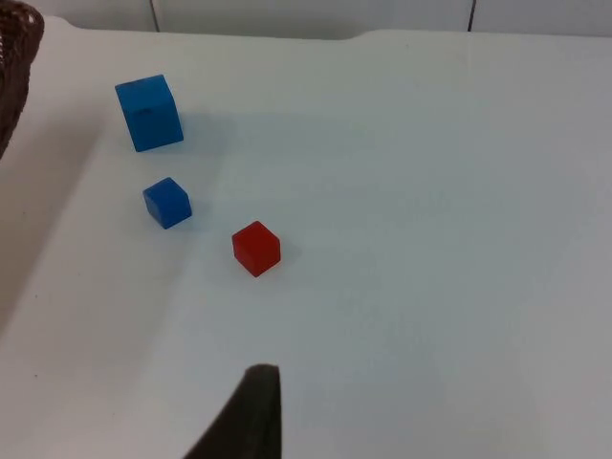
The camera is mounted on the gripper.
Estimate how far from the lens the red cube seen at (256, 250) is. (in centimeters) 47.3 centimeters
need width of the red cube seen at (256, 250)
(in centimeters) 3.9 centimeters
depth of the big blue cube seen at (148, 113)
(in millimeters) 568 millimeters
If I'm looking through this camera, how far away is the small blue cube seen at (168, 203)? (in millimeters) 511 millimeters
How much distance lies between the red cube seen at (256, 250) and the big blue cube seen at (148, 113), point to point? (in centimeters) 19.8 centimeters
